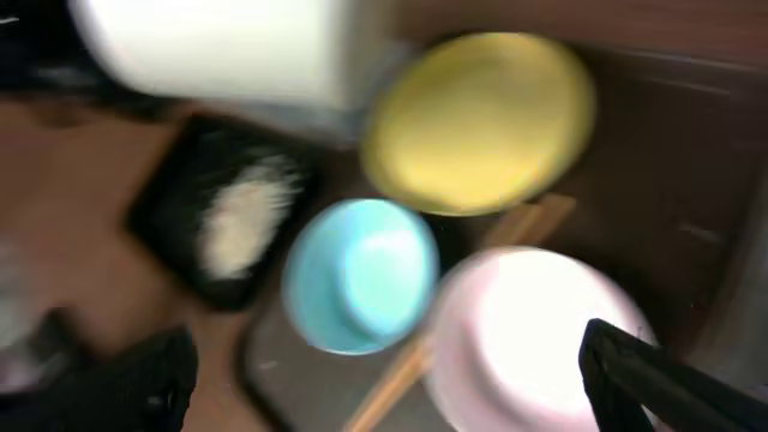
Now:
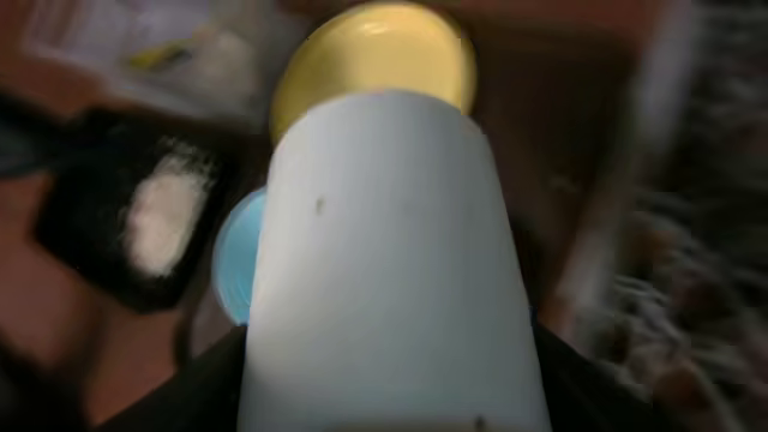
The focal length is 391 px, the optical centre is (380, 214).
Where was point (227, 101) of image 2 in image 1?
[322, 115]
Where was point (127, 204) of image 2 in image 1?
[211, 205]
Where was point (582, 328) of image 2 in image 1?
hidden
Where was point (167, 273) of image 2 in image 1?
[243, 275]
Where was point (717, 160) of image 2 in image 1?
out of view
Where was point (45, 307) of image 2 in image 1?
[119, 295]
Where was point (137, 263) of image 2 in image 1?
[211, 266]
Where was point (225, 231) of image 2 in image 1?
[307, 238]
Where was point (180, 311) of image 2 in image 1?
[246, 315]
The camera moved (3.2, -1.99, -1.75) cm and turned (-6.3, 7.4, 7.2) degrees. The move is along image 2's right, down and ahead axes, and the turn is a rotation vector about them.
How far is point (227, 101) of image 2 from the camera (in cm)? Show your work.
Match in image 1: (322, 115)
Lens distortion: small
With the camera's turn undone = (322, 115) rotated by (6.3, -7.4, -7.2) degrees = (250, 76)
Disparity in y = 76 − 101 = -25 px
Pixels from centre = 76 − 214 = -138 px
Depth = (focal length × move down − pixels from centre × move ahead) ÷ disparity = (391 × (-1.99) − (-138) × (-1.75)) ÷ (-25) = (-778.09 − 241.5) ÷ (-25) = -1019.59 ÷ (-25) = 40.8 cm
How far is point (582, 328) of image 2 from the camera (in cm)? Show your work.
Match in image 1: hidden, so can't triangulate
Depth ≈ 25.1 cm
